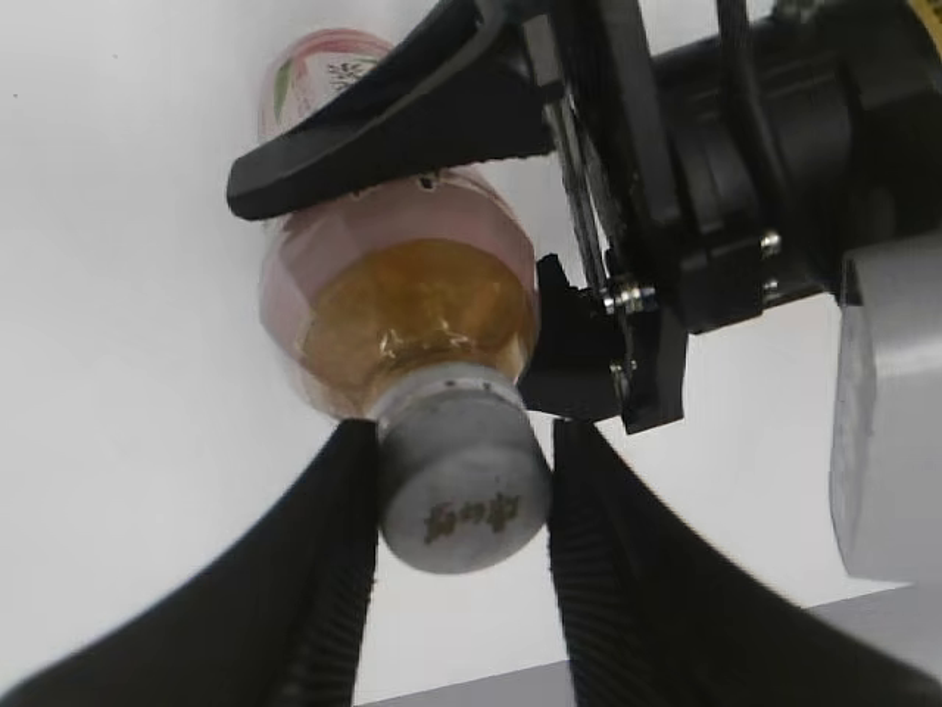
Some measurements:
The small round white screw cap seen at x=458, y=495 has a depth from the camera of 11 cm.
